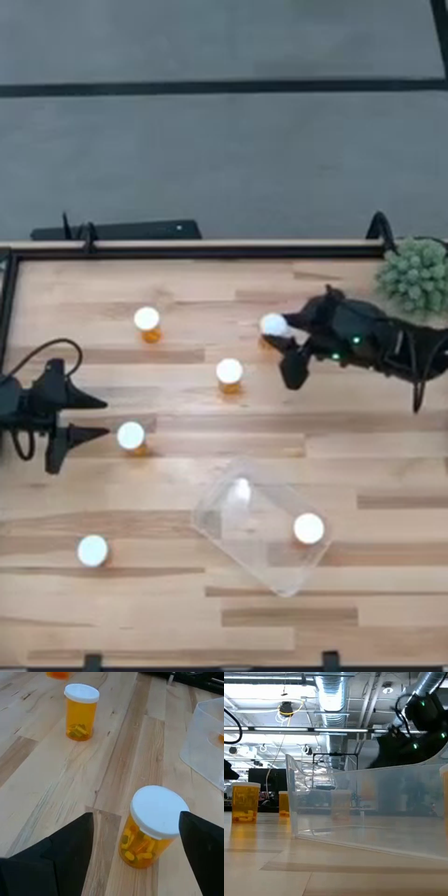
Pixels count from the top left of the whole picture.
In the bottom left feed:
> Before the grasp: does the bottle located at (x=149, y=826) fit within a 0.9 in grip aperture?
no
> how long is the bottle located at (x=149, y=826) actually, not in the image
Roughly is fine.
about 3 in
